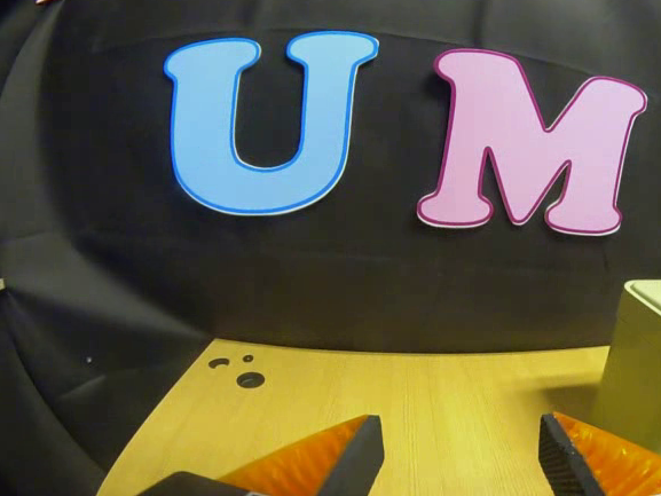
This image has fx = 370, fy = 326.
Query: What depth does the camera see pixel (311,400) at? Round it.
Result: about 57 cm
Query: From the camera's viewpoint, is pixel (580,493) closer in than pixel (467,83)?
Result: yes
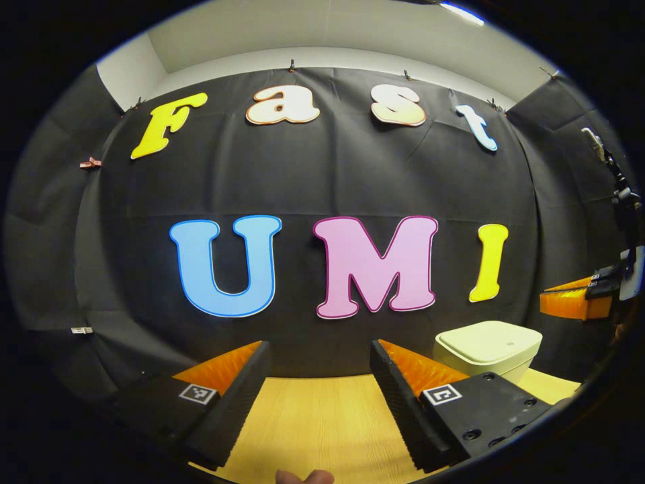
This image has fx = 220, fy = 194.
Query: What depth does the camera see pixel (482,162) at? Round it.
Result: about 60 cm
